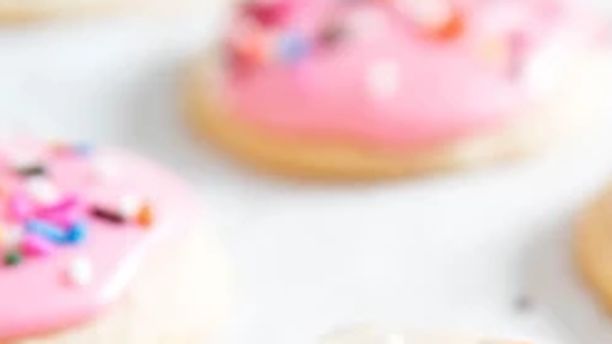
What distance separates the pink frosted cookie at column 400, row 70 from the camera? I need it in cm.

46.5 cm

